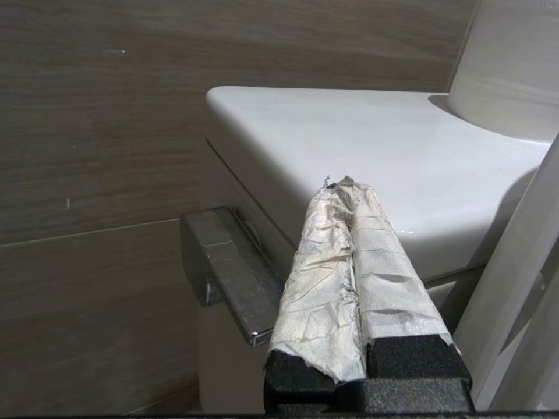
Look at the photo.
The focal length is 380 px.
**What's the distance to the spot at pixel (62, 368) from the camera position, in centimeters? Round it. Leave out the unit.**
48

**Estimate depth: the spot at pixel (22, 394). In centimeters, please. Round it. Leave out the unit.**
46

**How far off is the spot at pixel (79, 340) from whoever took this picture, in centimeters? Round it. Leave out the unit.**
47

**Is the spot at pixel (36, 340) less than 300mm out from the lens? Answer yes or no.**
no

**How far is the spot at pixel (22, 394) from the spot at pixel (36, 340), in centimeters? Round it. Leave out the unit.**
9

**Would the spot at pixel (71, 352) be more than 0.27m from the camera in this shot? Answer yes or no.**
yes

